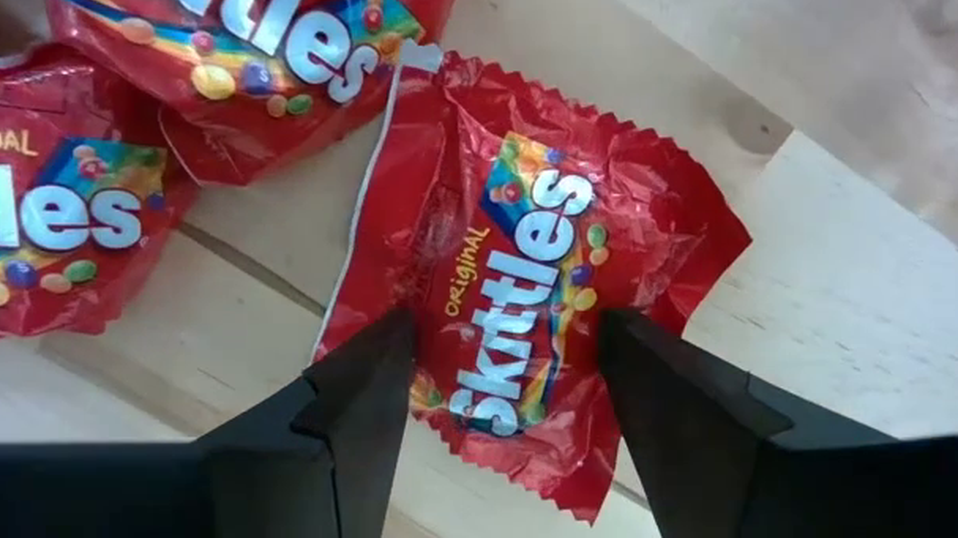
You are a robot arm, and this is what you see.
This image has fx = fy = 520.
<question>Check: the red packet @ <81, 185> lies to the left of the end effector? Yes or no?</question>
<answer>Yes.</answer>
